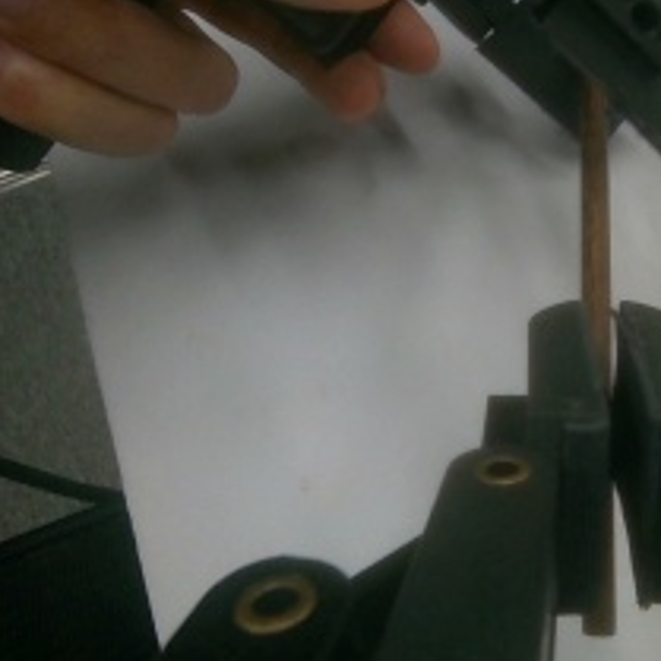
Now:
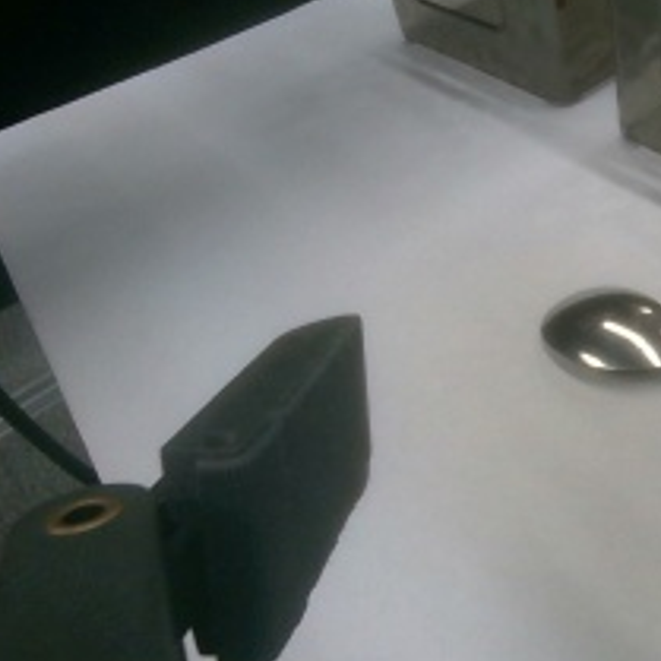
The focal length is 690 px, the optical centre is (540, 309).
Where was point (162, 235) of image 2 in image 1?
[311, 198]
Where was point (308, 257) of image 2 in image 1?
hidden
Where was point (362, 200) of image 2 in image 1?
[655, 237]
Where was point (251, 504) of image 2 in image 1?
on the gripper
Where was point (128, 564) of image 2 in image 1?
on the gripper
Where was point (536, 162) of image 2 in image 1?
out of view
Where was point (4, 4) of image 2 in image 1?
out of view
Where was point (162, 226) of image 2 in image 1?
[311, 176]
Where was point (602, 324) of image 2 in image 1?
out of view
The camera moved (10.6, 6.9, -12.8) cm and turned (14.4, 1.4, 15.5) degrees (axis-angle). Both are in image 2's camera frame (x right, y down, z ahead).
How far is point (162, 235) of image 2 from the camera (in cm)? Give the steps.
Same point in image 1: (311, 198)
Lens distortion: small
Corrected for the turn = (311, 198) rotated by (-14.4, -1.4, -15.5) degrees = (294, 439)
Shift in y = 439 − 235 = 204 px
Pixels from centre = 439 − 309 = 130 px
Depth = (focal length × move down − pixels from centre × move ahead) ÷ shift = (690 × 6.9 − 130 × (-12.8)) ÷ 204 = (4761 − (-1664)) ÷ 204 = 6425 ÷ 204 = 31.5 cm
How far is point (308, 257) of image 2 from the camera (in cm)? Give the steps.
Same point in image 1: hidden, so can't triangulate
Estimated depth ≈ 28.7 cm
